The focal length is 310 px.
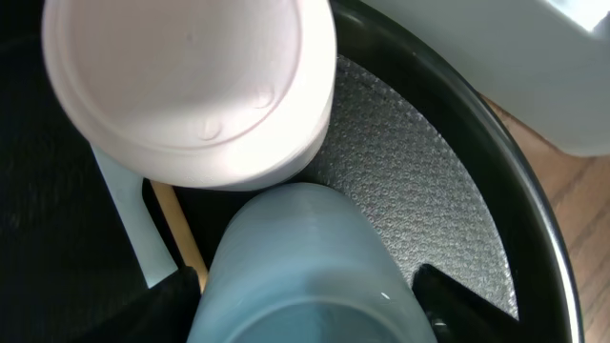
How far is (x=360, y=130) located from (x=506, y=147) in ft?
0.207

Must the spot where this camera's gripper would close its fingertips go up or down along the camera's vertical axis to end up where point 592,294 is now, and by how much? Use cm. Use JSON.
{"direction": "down", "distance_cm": 3.0}

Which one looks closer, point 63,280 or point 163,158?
point 163,158

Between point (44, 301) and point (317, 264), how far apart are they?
14.2 cm

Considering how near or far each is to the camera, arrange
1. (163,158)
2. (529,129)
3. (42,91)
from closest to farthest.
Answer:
1. (163,158)
2. (42,91)
3. (529,129)

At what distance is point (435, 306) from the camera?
0.081 m

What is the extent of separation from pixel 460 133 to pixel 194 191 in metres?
0.123

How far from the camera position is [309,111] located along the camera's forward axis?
6.1cm

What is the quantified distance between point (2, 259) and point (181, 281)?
0.112 m

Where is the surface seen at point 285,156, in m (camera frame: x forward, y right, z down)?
(0.063, -0.004, -0.003)

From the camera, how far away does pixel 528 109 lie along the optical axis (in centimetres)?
14.1

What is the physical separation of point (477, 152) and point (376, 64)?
0.062 metres

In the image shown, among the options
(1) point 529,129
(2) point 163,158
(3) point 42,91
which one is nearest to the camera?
(2) point 163,158

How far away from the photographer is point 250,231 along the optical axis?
97 mm

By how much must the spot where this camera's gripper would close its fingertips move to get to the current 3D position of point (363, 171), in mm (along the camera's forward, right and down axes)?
(50, 27, -34)

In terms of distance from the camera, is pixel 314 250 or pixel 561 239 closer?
pixel 314 250

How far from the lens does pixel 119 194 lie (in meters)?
0.135

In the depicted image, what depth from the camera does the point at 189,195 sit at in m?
0.139

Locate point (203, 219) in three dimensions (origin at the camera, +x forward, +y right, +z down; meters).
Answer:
(0.140, -0.047, 0.021)

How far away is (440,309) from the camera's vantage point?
3.09 inches

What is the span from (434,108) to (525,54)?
0.039 meters

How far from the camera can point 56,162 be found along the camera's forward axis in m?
0.134

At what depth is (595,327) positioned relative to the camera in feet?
0.525

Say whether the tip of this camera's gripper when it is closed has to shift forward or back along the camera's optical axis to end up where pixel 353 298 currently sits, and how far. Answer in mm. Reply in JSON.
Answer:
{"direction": "back", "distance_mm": 32}

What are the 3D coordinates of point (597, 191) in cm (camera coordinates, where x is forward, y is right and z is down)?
(15.7, 14.9, 1.0)

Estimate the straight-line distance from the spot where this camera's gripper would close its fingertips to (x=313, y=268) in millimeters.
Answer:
31

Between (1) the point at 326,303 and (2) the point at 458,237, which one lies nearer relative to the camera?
(1) the point at 326,303
